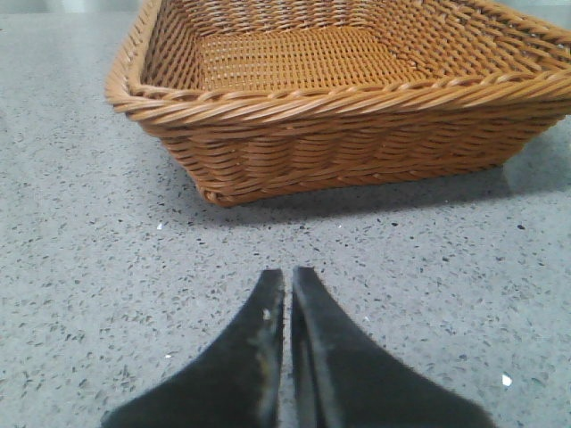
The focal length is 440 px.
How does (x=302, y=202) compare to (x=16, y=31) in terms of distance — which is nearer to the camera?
(x=302, y=202)

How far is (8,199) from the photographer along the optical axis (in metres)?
0.23

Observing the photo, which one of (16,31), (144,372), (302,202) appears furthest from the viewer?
(16,31)

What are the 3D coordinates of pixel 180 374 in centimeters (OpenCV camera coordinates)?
(-1.6, 2.7, 6.6)

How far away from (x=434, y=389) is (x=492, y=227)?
16.6 cm

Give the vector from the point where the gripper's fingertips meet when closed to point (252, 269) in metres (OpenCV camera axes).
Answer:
(-0.014, -0.002, 0.070)

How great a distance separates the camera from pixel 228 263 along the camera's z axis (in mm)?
189

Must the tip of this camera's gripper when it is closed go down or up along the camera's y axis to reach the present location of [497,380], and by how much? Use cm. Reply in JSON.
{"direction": "down", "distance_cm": 2.7}

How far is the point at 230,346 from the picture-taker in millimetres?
75

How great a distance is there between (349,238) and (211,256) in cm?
6.3

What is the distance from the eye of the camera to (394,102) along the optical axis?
0.573ft

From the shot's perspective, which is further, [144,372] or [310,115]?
[310,115]

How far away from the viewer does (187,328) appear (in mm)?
162

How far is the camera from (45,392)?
5.59 inches

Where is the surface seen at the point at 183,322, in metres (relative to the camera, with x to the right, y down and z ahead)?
(-0.038, 0.047, 0.164)

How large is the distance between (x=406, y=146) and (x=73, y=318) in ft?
0.52

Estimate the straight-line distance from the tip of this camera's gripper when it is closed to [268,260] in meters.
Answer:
0.07

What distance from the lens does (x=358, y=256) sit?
0.19 m

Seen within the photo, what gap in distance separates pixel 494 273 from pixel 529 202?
0.06 meters

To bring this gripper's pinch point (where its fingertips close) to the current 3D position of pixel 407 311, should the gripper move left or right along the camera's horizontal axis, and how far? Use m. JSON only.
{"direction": "right", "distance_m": 0.046}

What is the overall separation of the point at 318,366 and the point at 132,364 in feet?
0.34

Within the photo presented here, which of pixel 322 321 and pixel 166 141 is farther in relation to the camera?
pixel 166 141

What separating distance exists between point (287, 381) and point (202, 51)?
32.1 cm

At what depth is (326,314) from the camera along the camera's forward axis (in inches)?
3.41

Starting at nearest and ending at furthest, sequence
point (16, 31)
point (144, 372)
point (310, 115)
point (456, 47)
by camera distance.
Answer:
point (144, 372) → point (310, 115) → point (456, 47) → point (16, 31)

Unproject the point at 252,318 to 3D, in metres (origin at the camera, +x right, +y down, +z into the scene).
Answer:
(-0.006, 0.024, 0.085)

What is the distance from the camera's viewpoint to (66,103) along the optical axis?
32.9 centimetres
